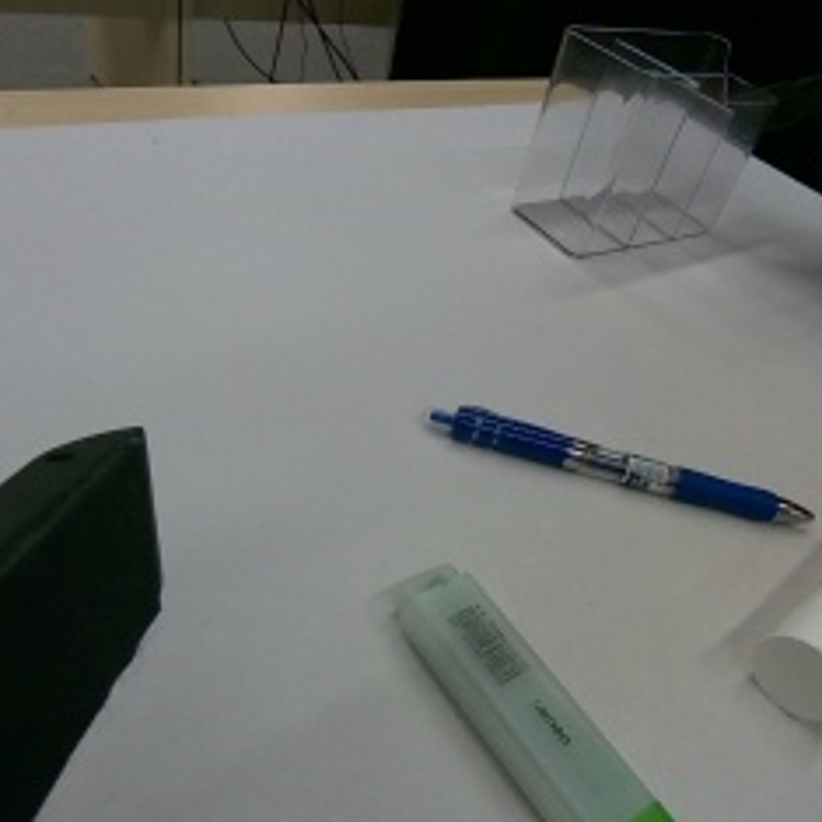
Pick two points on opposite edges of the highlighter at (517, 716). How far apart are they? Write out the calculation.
True size ~ 2.5 cm
Edge pixels: (483, 745), (558, 683)
Size in the image = sqrt((558 - 483)**2 + (745 - 683)**2) = 97 px
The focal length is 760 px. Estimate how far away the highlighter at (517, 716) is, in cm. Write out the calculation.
Distance from the camera = focal length * true size / size in the image = 760 * 2.5 / 97 = 19.6 cm
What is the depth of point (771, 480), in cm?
30.6
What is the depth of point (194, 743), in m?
0.180
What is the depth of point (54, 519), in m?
0.066
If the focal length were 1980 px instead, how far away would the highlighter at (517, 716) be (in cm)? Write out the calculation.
Distance from the camera = focal length * true size / size in the image = 1980 * 2.5 / 97 = 51.0 cm
